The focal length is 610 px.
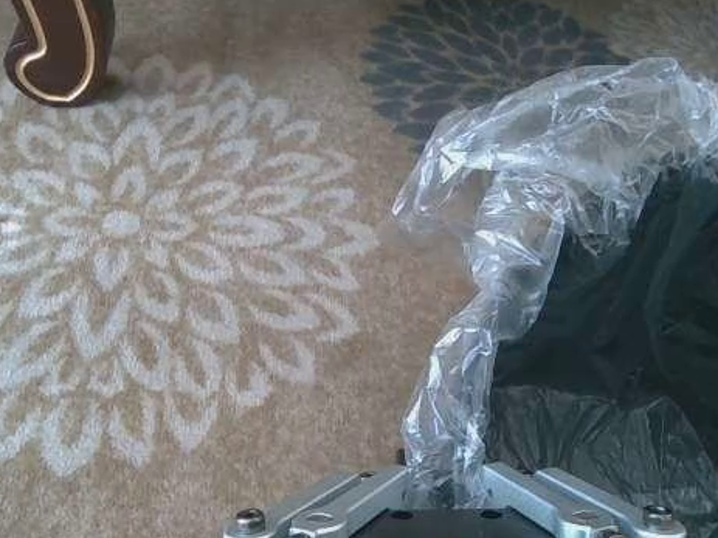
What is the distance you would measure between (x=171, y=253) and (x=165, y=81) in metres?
0.219

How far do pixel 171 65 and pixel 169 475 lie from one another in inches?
17.19

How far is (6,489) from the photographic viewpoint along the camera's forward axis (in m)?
0.420

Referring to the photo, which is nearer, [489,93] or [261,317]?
[261,317]

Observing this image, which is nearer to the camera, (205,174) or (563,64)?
(205,174)

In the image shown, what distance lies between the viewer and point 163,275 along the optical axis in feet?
1.740

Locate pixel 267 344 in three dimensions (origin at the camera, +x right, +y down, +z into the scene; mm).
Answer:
(-74, 63, 505)

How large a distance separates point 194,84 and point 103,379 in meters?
0.337

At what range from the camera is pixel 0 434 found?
1.444 ft

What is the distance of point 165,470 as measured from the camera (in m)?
0.439

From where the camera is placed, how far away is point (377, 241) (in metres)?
0.579

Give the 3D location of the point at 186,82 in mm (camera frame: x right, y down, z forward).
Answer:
(-178, -193, 665)

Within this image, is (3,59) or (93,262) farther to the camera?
(3,59)

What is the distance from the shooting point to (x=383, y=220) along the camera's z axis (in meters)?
0.595

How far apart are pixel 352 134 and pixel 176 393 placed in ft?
1.073

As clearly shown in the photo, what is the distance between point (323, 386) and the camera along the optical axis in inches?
19.28

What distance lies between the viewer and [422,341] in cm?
52.5
